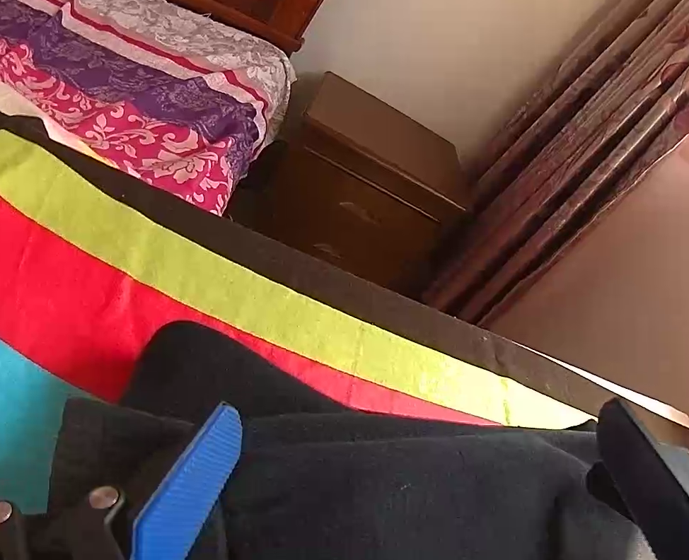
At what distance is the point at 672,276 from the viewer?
0.749 metres

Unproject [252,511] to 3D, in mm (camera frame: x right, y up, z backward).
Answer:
(-33, -76, -129)

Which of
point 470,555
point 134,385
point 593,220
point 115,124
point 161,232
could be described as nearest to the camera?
point 470,555

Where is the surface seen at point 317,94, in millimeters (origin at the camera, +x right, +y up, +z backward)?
(-83, 488, -1085)

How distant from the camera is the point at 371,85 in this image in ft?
4.221

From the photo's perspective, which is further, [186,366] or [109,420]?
[186,366]

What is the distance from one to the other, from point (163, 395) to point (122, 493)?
88 mm

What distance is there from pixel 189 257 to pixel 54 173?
0.099m

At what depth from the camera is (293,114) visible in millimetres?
1152

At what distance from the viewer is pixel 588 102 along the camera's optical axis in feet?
3.206

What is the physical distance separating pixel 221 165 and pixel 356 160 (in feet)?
1.543

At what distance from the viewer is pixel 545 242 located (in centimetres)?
99.9

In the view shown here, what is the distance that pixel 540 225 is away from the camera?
3.445 ft

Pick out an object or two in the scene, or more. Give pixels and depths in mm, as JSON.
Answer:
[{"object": "striped bed cover", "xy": [68, 257], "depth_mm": 180}, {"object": "black pants", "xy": [408, 525], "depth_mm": 129}, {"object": "curtains", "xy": [670, 101], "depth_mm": 721}]

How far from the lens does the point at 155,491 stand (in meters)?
0.071

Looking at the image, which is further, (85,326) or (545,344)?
(545,344)

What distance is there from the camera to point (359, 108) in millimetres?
1172

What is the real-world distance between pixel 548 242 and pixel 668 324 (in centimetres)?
37.3
